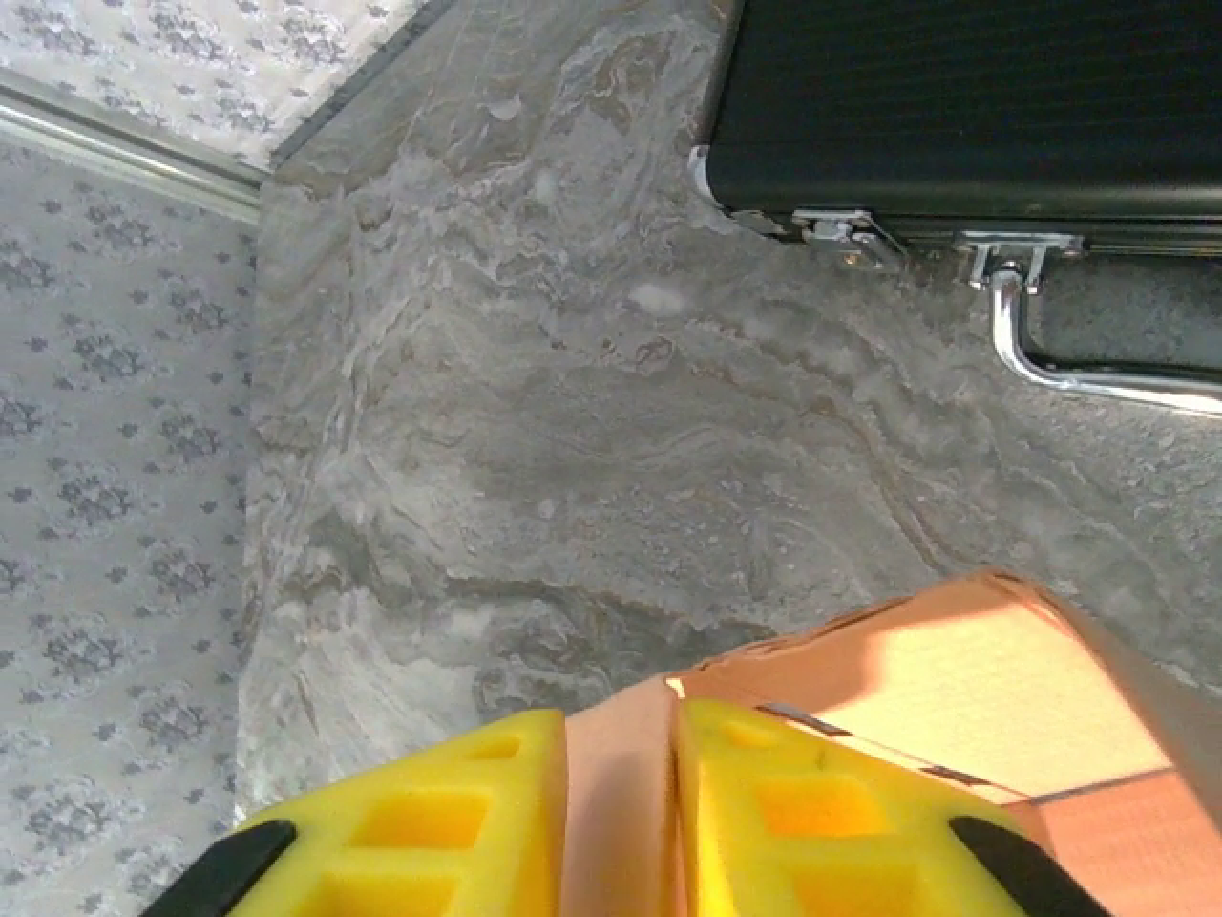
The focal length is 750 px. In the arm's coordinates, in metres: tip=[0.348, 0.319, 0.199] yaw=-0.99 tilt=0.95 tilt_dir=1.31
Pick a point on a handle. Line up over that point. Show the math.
Handle: pixel (1089, 373)
Going straight down, the gripper lands at: (1032, 663)
Error right in the image ≈ 0.028 m
Error up in the image ≈ 0.081 m
Image right, in the arm's axes = (cos(yaw), sin(yaw)) = (cos(-0.99), sin(-0.99)) = (0.549, -0.836)
Image up, in the arm's axes = (-sin(yaw), cos(yaw)) = (0.836, 0.549)
Move = error right * image right + error up * image up = 0.028 * (0.549, -0.836) + 0.081 * (0.836, 0.549) = (0.083, 0.021) m
Target = tip + move = (0.348, 0.319) + (0.083, 0.021) = (0.431, 0.340) m
Length of the move = sqrt(0.083^2 + 0.021^2) = 0.086 m
Already lined up (within 0.02 m)? 0.086 >= 0.02, so no
